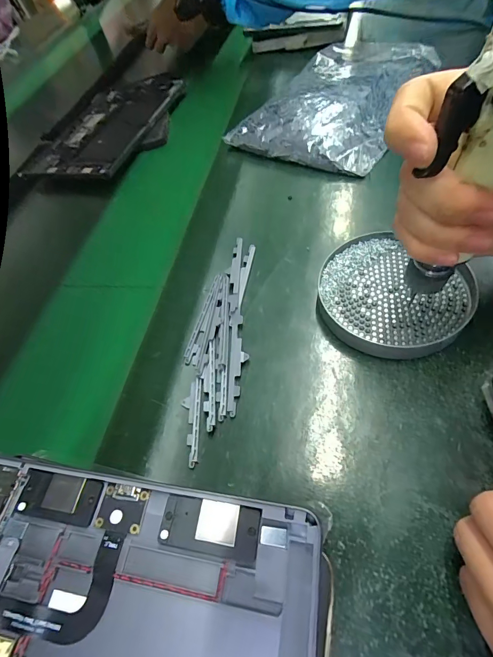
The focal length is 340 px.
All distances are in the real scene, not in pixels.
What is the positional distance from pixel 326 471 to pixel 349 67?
50.0cm

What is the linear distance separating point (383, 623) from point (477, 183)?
0.23 metres

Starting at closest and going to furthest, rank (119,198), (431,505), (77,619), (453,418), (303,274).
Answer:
(77,619), (431,505), (453,418), (303,274), (119,198)

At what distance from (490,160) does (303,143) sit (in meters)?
0.27

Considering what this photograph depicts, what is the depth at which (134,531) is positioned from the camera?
0.457ft

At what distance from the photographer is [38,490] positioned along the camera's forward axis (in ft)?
0.51

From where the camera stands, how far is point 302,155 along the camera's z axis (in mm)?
383

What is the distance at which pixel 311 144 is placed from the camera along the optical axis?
37.7cm

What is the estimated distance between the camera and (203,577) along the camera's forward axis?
0.13 m

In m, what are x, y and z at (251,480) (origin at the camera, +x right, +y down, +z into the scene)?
(0.003, 0.100, 0.221)

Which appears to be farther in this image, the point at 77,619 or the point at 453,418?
the point at 453,418

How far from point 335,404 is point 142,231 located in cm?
38.3

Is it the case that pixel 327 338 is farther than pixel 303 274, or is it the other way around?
pixel 303 274

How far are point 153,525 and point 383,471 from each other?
14.5 centimetres

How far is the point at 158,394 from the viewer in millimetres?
261

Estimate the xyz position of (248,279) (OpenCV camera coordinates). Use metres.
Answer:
(0.002, -0.045, 0.311)

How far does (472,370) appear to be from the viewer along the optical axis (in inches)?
9.21

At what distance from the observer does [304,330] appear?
275 millimetres

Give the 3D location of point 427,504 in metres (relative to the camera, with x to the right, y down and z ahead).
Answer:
(0.107, 0.104, 0.198)

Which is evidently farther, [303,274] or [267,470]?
[303,274]

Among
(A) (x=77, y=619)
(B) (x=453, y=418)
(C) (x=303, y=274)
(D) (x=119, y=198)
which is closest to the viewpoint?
(A) (x=77, y=619)

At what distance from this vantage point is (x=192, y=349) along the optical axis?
0.28 m

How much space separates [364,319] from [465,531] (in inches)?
5.75
